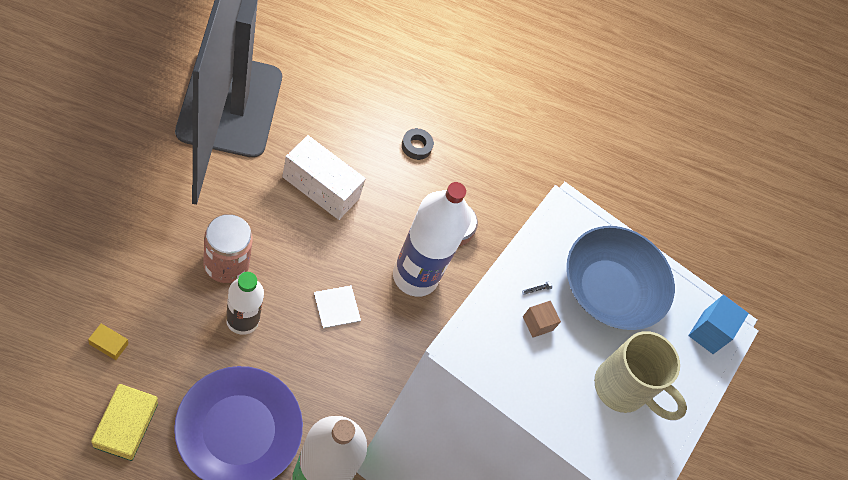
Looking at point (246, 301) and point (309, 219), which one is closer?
point (246, 301)

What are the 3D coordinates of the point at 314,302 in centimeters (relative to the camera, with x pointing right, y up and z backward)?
(-19.5, -11.1, -168.9)

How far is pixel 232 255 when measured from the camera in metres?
1.579

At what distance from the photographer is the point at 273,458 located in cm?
153.5

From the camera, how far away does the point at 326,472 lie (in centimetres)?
131.6

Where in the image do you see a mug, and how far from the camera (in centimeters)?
[648,367], 112.5 centimeters

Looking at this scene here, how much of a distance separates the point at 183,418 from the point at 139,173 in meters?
0.476

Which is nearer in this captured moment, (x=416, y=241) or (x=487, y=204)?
(x=416, y=241)

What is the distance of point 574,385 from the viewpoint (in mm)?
1120

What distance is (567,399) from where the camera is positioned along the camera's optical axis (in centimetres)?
110.9

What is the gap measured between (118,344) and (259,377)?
9.24 inches

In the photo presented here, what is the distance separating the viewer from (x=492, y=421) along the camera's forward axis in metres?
1.117

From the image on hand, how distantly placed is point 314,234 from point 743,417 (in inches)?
34.09

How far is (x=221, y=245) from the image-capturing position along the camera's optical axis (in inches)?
61.85

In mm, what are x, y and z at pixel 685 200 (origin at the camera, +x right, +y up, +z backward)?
(543, 82, -1974)

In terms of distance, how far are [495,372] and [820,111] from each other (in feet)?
4.674

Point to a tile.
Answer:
[337, 307]

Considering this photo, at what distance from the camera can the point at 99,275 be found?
1.626 meters
